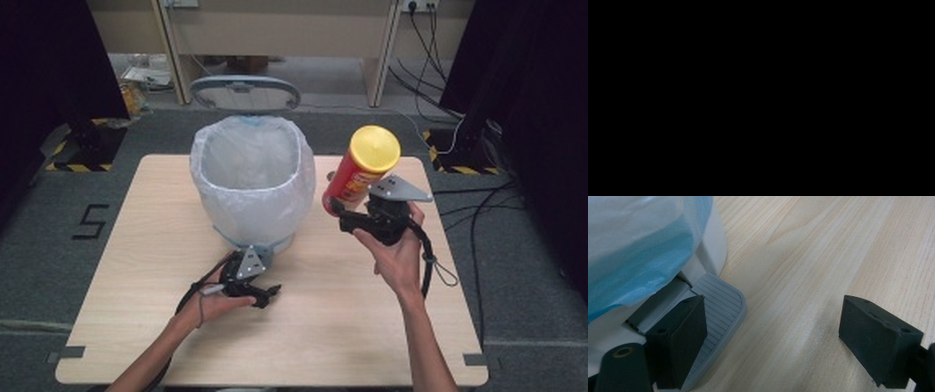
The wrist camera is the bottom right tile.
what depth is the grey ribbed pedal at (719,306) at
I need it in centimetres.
The distance from the camera to the grey ribbed pedal at (719,306) is 11.2 centimetres.

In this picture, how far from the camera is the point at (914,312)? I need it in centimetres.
The point at (914,312) sits 10.5 centimetres from the camera.

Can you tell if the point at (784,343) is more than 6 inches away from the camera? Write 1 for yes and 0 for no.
0

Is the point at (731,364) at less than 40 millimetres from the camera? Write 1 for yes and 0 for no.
0

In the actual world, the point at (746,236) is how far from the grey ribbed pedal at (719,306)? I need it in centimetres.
The distance from the point at (746,236) to the grey ribbed pedal at (719,306) is 7.6 centimetres.

